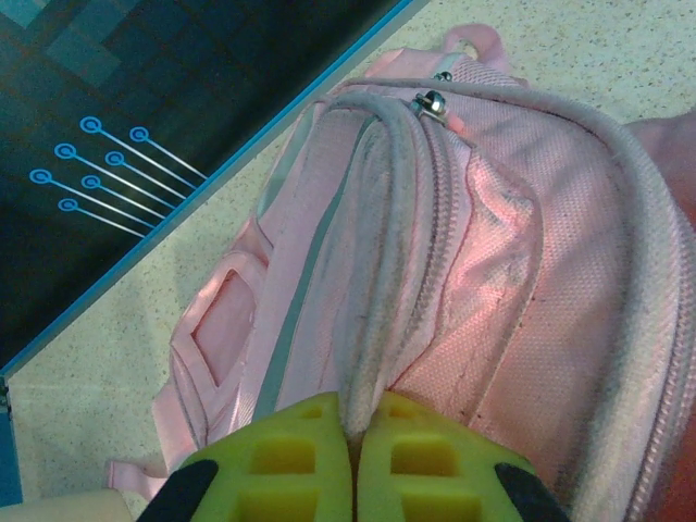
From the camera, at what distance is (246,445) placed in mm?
67

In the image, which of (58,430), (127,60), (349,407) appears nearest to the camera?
(349,407)

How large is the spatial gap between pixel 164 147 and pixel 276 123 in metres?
0.13

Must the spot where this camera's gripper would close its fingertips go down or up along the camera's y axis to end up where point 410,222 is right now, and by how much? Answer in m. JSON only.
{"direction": "up", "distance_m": 0.042}

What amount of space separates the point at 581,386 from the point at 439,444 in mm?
32

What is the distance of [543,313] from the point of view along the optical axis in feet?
0.29

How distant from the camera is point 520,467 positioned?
0.06 metres

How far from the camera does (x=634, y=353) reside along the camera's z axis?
7.5 centimetres

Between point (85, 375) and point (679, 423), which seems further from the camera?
point (85, 375)

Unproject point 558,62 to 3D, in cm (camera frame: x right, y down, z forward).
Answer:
(17.6, -16.5, 35.0)

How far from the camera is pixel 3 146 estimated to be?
38.0 cm

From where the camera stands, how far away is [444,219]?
8.6 centimetres

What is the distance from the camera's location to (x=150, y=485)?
406mm

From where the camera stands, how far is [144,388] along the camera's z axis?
1.454 feet

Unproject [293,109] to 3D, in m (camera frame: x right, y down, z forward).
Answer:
(-0.062, -0.172, 0.481)

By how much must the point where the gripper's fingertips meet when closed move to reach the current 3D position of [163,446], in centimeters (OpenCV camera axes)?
(-17.0, 13.6, 29.0)

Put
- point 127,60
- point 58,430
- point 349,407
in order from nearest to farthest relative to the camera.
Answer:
point 349,407 → point 127,60 → point 58,430

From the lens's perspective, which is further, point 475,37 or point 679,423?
point 475,37

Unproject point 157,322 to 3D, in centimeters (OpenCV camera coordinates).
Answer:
(-20.9, 6.8, 46.2)

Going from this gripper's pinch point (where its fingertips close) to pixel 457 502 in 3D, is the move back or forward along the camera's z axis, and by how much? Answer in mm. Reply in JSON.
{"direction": "back", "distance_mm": 36}

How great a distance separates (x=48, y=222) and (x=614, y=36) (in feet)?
1.87

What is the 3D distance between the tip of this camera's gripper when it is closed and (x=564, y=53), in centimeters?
37.6

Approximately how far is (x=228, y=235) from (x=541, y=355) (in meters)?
0.41

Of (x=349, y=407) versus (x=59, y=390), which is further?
(x=59, y=390)

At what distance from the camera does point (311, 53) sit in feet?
1.54

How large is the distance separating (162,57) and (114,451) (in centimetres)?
39.8

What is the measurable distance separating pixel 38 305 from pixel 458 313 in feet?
1.98
